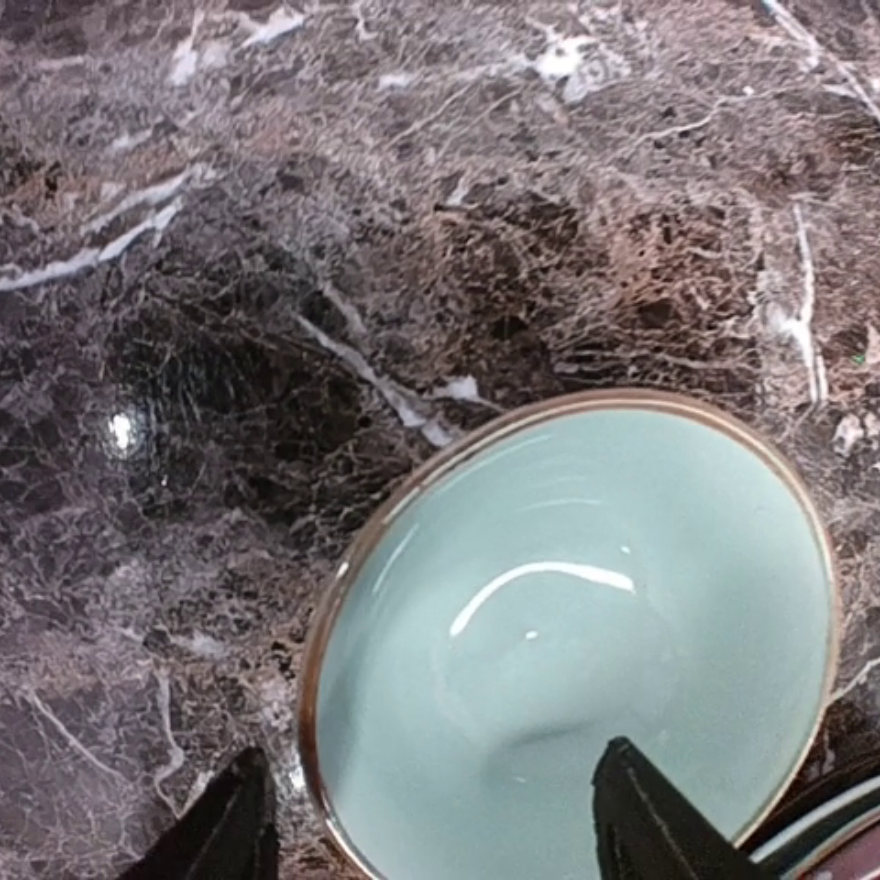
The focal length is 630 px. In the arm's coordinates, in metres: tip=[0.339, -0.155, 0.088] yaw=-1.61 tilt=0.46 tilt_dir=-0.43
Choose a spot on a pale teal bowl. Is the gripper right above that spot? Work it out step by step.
Pale teal bowl: pixel (585, 624)
Where the gripper would land: (384, 643)
Error right in the picture ~ 0.045 m
Error up in the picture ~ 0.011 m
Picture right, in the arm's axes = (cos(yaw), sin(yaw)) = (cos(-1.61), sin(-1.61)) = (-0.039, -0.999)
Picture up, in the arm's axes = (-sin(yaw), cos(yaw)) = (0.999, -0.039)
Move = error right * picture right + error up * picture up = 0.045 * (-0.039, -0.999) + 0.011 * (0.999, -0.039) = (0.009, -0.045) m
Goal = tip + move = (0.339, -0.155) + (0.009, -0.045) = (0.348, -0.200) m
Distance to move = sqrt(0.009**2 + (-0.045)**2) = 0.046 m
Lined up (within 0.02 m)? 0.046 >= 0.02, so no
